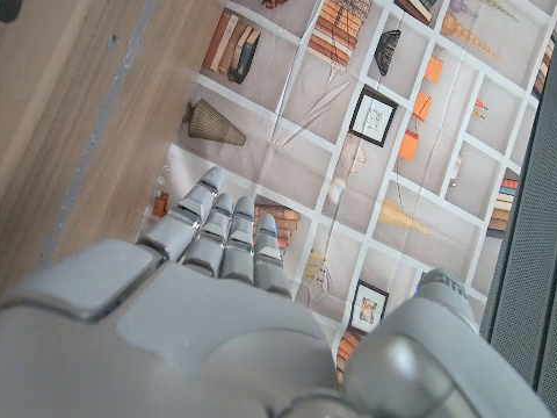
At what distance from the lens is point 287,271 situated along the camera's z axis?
0.580 meters

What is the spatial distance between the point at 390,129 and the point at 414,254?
29.5 centimetres

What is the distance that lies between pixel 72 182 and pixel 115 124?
8.0 cm

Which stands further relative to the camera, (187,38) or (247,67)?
(247,67)

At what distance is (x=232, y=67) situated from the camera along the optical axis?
22.16 inches

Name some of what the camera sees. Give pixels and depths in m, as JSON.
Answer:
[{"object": "bench", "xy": [14, 152], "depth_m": 0.159}]

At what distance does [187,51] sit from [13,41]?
334 mm

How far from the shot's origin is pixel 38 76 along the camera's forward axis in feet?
0.528

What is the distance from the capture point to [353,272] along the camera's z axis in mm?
624

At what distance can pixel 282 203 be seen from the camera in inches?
22.87

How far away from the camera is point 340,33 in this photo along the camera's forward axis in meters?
0.634

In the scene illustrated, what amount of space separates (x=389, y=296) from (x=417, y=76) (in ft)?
1.686

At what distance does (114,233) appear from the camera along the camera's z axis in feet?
1.213

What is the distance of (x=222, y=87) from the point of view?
0.557 meters

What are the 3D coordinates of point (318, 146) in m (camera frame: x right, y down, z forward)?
(0.090, -0.132, 0.609)

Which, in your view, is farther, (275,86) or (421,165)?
(421,165)

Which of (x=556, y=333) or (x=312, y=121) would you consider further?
(x=556, y=333)

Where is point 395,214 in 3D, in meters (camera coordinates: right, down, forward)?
(0.284, 0.013, 0.656)
